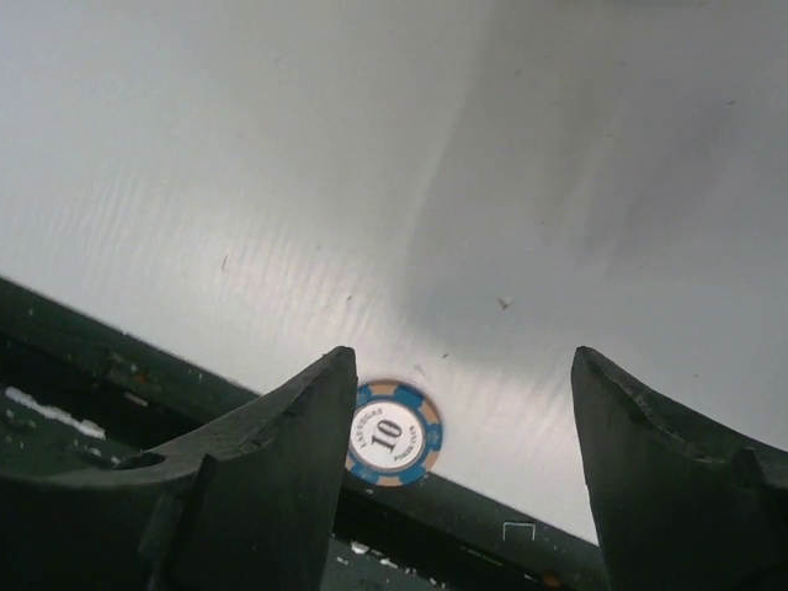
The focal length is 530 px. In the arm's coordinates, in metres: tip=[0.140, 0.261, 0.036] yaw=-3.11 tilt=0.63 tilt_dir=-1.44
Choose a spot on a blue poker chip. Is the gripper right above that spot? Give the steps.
Blue poker chip: pixel (398, 427)
Going straight down, the gripper lands at: (471, 320)
Error right in the picture ≈ -0.026 m
Error up in the picture ≈ -0.041 m
Picture right, in the arm's axes = (cos(yaw), sin(yaw)) = (cos(-3.11), sin(-3.11)) = (-1.000, -0.032)
Picture up, in the arm's axes = (-sin(yaw), cos(yaw)) = (0.032, -1.000)
Move = error right × picture right + error up × picture up = -0.026 × (-1.000, -0.032) + (-0.041) × (0.032, -1.000) = (0.025, 0.042) m
Goal = tip + move = (0.140, 0.261) + (0.025, 0.042) = (0.165, 0.303) m
Distance to move = √(0.025² + 0.042²) = 0.049 m
Lined up (within 0.02 m)? 0.049 ≥ 0.02, so no
